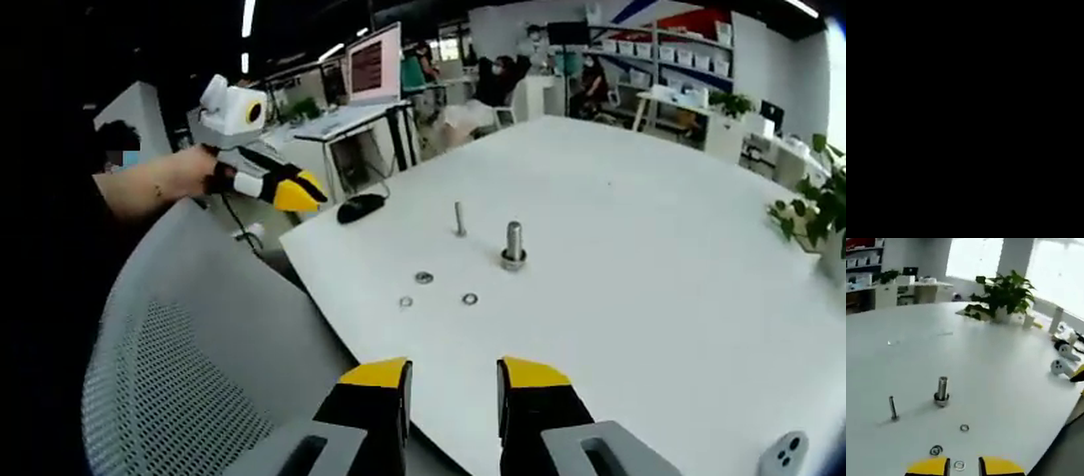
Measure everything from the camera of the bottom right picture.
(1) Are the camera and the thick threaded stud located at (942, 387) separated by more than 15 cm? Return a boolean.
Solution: true
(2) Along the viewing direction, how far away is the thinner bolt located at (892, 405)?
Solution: approx. 28.4 cm
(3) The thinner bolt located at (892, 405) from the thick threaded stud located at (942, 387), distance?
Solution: approx. 10.9 cm
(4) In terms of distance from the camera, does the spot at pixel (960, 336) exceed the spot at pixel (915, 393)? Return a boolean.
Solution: true
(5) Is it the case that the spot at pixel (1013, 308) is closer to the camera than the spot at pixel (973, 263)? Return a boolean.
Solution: true
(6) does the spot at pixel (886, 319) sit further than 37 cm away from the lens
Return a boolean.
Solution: true
